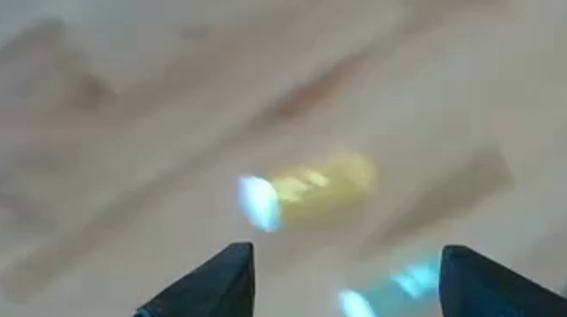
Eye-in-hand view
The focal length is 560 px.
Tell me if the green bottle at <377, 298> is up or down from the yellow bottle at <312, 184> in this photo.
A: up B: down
B
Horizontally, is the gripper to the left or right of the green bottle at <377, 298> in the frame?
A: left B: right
A
